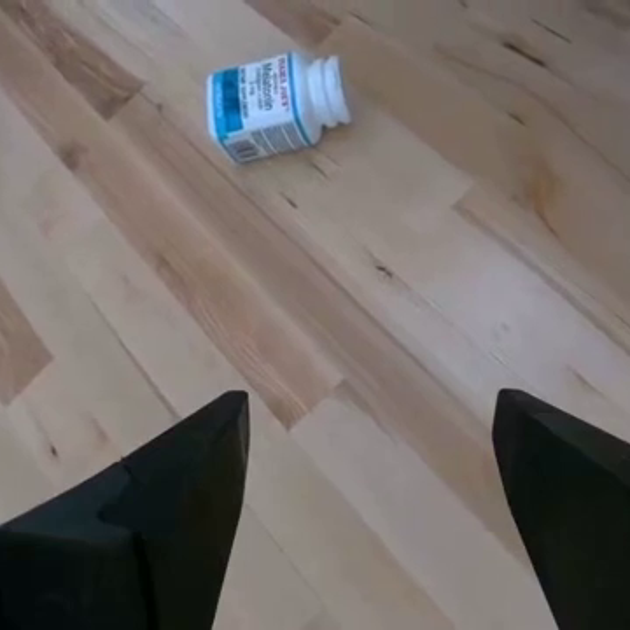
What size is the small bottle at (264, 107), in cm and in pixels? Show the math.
Physical size ≈ 8.1 cm
Endpoints: (208, 121), (341, 90)
Size in the image = √((341 - 208)² + (121 - 90)²) = 137 px
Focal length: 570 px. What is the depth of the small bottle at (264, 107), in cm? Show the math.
Distance from the camera = focal length · physical size / size in the image = 570 · 8.1 / 137 = 33.7 cm
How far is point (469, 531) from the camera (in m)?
0.283
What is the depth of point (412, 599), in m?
0.282
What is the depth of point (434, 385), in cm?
30.6
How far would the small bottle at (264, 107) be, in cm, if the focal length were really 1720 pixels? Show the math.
Distance from the camera = focal length · physical size / size in the image = 1720 · 8.1 / 137 = 101.7 cm
